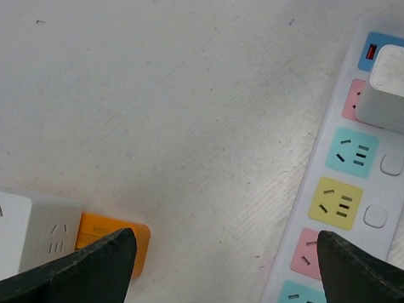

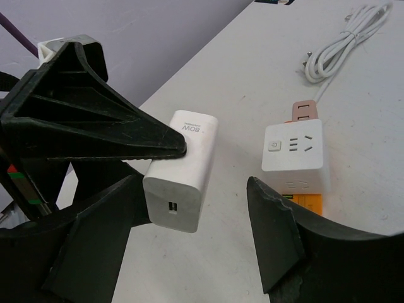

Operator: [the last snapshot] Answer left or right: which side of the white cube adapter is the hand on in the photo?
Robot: left
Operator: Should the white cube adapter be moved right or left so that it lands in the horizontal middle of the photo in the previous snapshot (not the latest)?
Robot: right
